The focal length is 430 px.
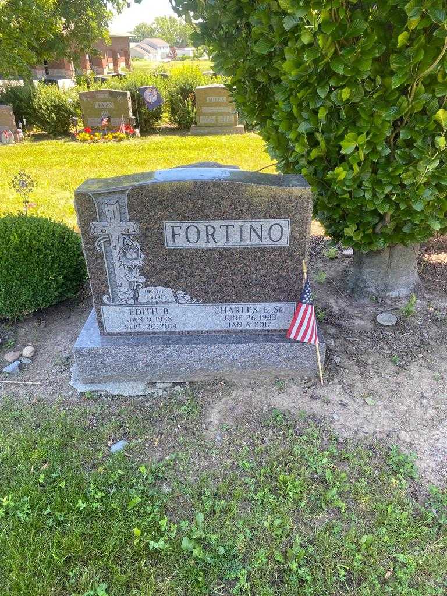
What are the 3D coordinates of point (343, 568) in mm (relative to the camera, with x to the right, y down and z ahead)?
(592, 1338, 2139)

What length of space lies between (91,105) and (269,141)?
13396 millimetres

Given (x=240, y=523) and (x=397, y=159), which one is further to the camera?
(x=397, y=159)

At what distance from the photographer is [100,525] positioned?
92.0 inches

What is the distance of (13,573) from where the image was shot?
83.6 inches

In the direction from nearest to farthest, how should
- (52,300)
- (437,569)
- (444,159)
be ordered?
(437,569), (444,159), (52,300)

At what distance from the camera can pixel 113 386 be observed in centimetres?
337

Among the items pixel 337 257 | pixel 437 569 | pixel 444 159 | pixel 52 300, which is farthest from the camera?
pixel 337 257

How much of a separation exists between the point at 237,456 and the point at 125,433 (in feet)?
2.59

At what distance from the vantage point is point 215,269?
124 inches

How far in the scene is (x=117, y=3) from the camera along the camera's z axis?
27359 millimetres

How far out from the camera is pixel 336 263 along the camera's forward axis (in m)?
4.92

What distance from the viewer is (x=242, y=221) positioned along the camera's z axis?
117 inches

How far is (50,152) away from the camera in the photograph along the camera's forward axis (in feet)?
40.8

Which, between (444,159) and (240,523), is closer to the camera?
(240,523)

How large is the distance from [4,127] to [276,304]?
615 inches

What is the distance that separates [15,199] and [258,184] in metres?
6.42

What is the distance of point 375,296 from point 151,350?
218cm

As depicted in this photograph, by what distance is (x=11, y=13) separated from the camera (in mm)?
16859

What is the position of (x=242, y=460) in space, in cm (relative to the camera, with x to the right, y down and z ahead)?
(12, 102, 271)

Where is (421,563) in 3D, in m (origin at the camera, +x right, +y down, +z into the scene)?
(0.98, 1.32, 2.14)

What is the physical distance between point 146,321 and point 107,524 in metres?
1.43
